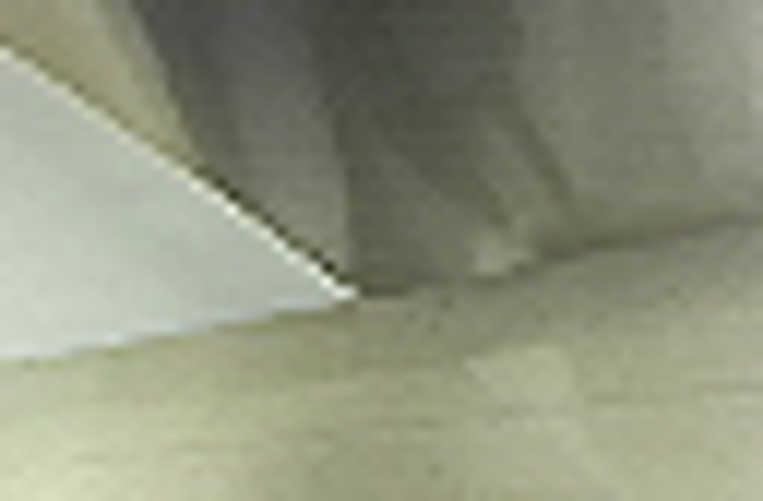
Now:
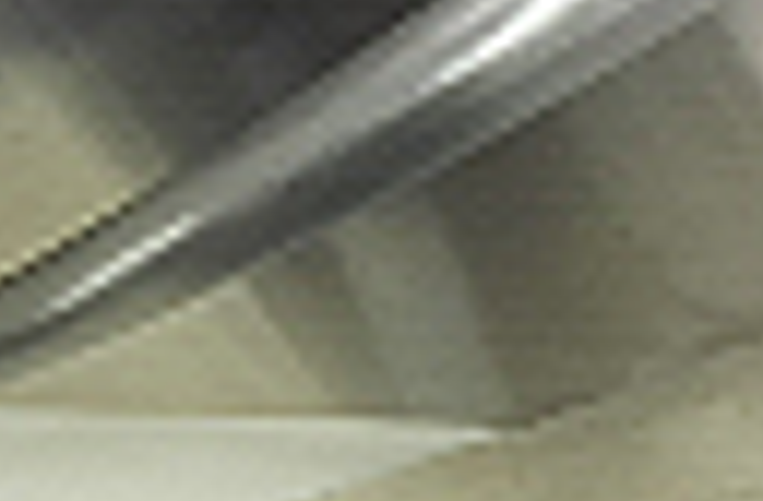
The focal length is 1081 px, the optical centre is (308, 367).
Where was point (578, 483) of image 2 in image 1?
[404, 374]
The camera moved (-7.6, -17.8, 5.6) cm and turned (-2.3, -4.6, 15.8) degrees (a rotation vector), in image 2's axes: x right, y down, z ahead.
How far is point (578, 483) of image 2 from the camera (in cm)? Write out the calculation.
Same point in image 1: (404, 374)
Lens distortion: small
With the camera's turn undone = (404, 374) rotated by (2.3, 4.6, -15.8) degrees = (484, 292)
Parallax in y = 292 - 483 = -191 px
Pixels from centre = 292 - 367 = -75 px
Depth = (focal length × move down - pixels from centre × move ahead) / parallax = (1081 × (-17.8) - (-75) × 5.6) / (-191) = (-19241.8 - (-420)) / (-191) = -18821.8 / (-191) = 98.5 cm
